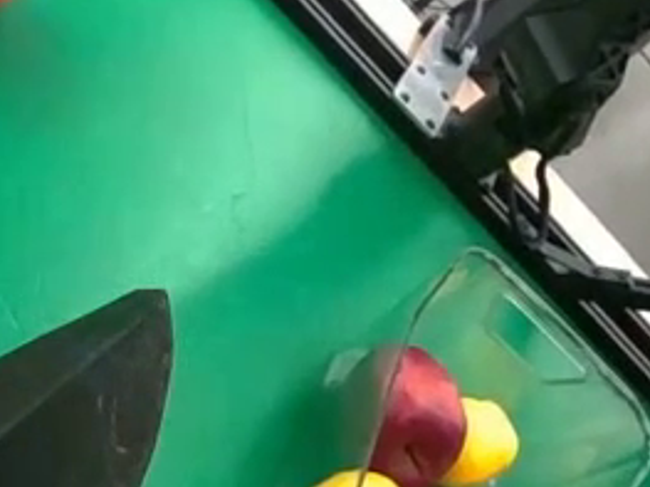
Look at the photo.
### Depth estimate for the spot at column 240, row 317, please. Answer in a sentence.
Relative to the camera, the spot at column 240, row 317 sits at a depth of 0.445 m.

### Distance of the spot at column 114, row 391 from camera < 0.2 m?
Yes

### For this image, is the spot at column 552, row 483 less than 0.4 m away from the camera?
No

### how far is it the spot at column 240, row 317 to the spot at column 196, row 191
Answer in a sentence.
The spot at column 196, row 191 lies at a distance from the spot at column 240, row 317 of about 0.080 m.

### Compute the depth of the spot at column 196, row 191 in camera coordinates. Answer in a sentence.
The camera sees the spot at column 196, row 191 at a depth of 0.469 m.

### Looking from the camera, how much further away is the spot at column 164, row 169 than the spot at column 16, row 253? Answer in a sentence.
The distance from the camera to the spot at column 164, row 169 exceeds that to the spot at column 16, row 253 by 0.085 m.

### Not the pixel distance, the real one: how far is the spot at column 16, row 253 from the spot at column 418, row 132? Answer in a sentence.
The 3D distance between the spot at column 16, row 253 and the spot at column 418, row 132 comes to 0.357 m.

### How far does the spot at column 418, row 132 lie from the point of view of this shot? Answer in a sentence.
In this image, the depth of the spot at column 418, row 132 is roughly 0.643 m.

